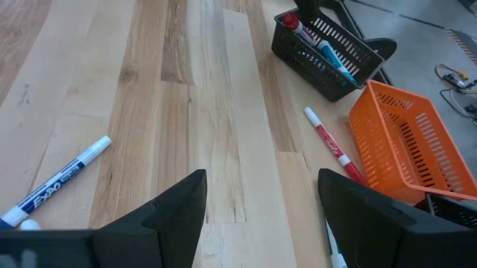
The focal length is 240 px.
Which vertical direction in the image should the gripper move in to avoid contact with the pink marker at 292,22?
(A) up
(B) down

B

Taking the pink marker at 292,22 as the fixed target, in which direction, right or left, must the orange lattice bin at 413,161 travel within the frame?
(A) left
(B) right

A

Given the pink marker at 292,22, is the orange lattice bin at 413,161 down or up from it in the picture?
(A) down
(B) up

A

